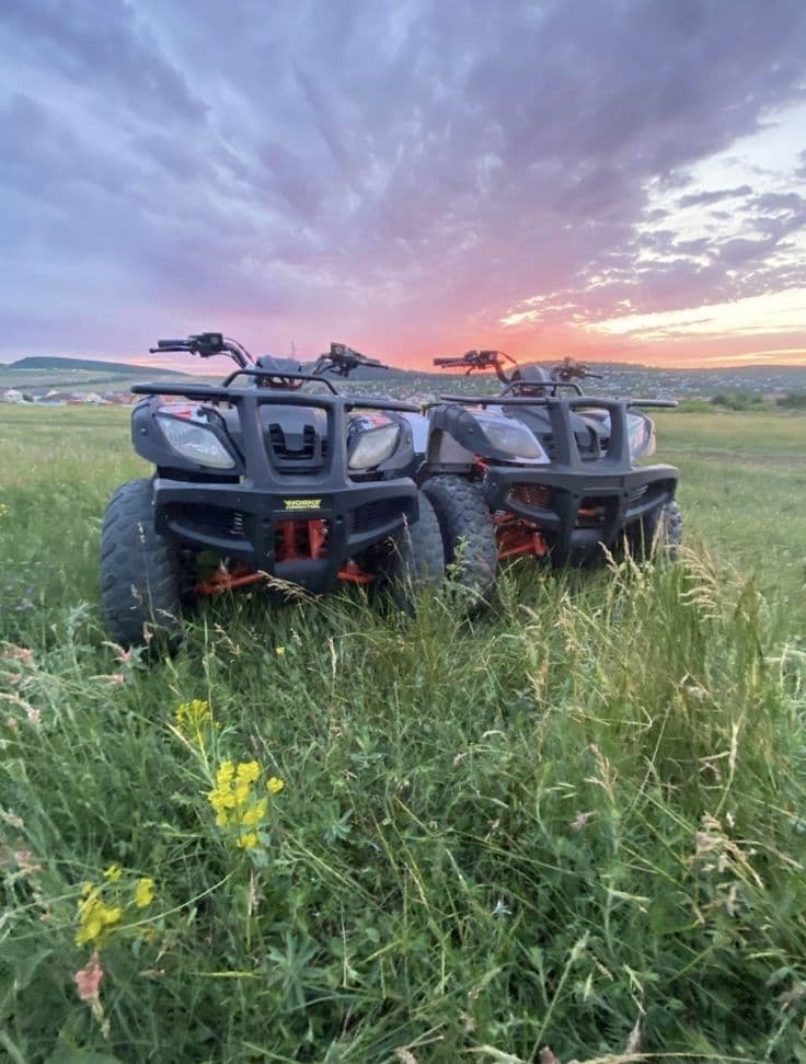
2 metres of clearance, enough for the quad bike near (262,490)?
yes
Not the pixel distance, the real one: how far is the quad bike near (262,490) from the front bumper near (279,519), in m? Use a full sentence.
The straight-line distance between the quad bike near (262,490) and the front bumper near (279,519) is 0.10 metres.
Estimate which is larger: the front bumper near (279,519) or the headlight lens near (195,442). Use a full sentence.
Physically, out of the headlight lens near (195,442) and the front bumper near (279,519), the larger is the front bumper.
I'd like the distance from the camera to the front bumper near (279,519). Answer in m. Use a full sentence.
The range from the camera to the front bumper near (279,519) is 2.02 metres.
